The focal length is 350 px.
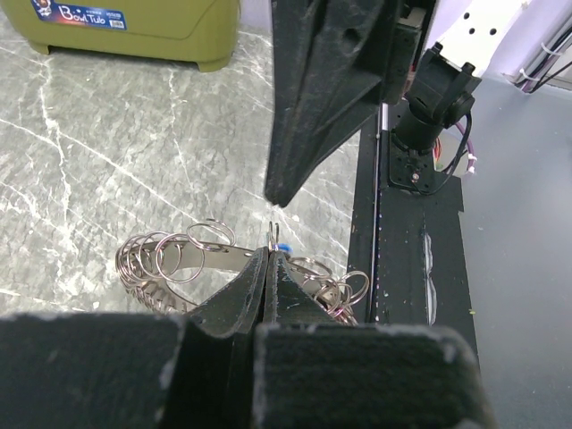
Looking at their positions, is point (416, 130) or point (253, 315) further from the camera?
point (416, 130)

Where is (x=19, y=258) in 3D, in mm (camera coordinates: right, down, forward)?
(-284, 45, 370)

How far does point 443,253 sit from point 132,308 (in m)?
0.375

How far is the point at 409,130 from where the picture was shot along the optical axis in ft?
1.685

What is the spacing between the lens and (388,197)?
1.603 feet

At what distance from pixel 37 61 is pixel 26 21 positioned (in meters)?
0.057

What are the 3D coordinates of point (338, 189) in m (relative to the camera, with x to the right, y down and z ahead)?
(0.074, -0.037, 0.486)

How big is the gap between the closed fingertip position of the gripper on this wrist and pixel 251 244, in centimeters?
27.4

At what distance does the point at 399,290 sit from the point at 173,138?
1.191 ft

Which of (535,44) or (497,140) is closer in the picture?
(497,140)

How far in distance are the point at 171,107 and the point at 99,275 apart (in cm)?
27.7

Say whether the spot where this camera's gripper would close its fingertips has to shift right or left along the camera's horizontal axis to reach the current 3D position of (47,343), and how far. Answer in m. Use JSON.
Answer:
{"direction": "left", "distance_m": 0.016}

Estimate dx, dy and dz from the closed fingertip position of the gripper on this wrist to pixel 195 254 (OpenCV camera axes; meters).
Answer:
(-0.036, 0.000, 0.014)

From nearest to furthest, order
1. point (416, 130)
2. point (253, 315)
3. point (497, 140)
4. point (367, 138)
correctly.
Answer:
point (253, 315) < point (416, 130) < point (367, 138) < point (497, 140)

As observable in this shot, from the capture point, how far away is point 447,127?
0.475 meters

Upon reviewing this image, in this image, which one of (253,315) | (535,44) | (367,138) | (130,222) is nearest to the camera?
(253,315)

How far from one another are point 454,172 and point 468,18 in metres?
0.215

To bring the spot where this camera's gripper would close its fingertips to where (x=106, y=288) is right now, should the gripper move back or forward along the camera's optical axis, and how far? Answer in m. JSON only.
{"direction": "forward", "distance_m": 0.217}

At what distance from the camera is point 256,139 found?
517 millimetres

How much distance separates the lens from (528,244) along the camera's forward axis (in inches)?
18.84

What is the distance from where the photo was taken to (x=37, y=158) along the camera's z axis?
1.451ft

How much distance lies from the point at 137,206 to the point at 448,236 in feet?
1.317

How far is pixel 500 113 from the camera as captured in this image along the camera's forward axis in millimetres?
642

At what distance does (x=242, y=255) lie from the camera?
160 millimetres

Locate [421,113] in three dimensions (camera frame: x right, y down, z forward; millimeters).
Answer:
(188, -143, 479)

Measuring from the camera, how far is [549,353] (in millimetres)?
395

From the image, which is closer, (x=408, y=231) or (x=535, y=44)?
(x=408, y=231)
